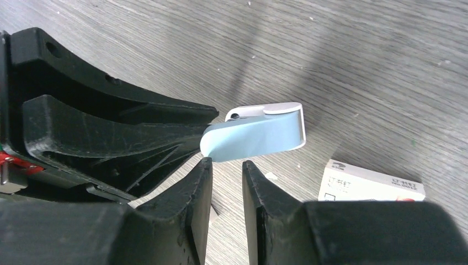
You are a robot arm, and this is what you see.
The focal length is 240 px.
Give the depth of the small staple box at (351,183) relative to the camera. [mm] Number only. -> 148
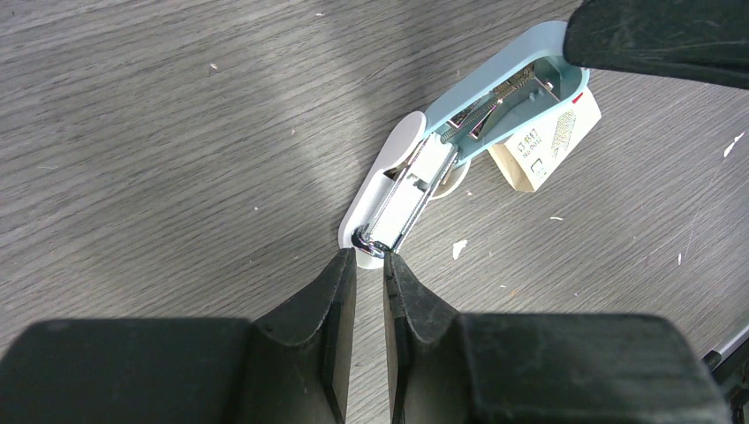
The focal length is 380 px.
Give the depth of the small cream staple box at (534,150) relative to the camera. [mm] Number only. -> 174
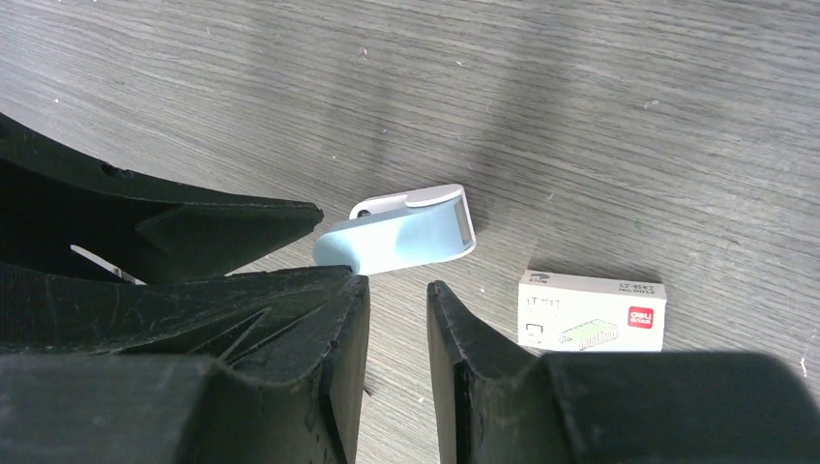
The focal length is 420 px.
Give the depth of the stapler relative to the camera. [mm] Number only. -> 167
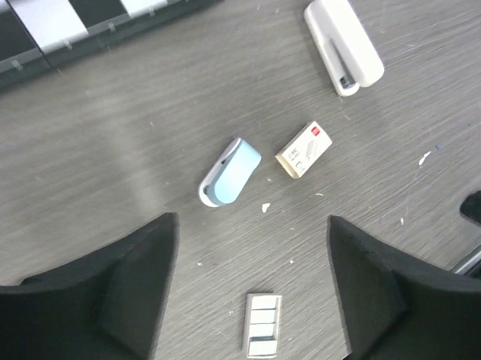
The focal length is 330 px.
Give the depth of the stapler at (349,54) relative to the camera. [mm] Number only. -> 321
